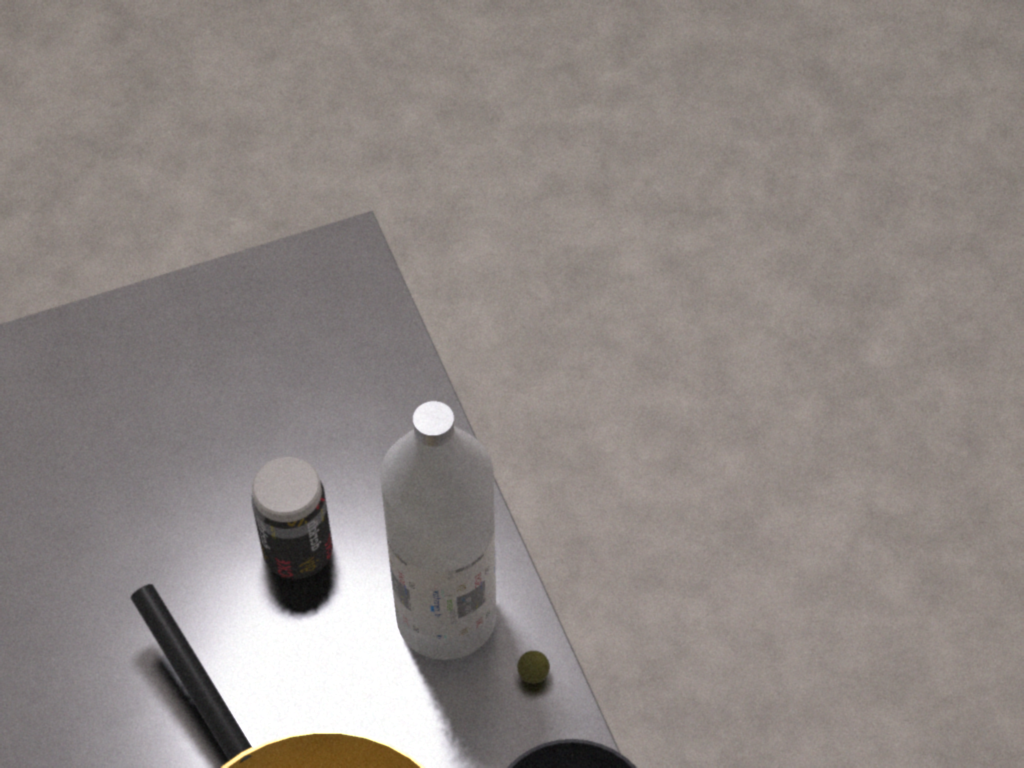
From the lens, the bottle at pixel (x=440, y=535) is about 155 centimeters away.
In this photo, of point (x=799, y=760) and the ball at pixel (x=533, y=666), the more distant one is point (x=799, y=760).
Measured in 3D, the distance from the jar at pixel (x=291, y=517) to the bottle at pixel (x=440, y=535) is 19 centimeters.
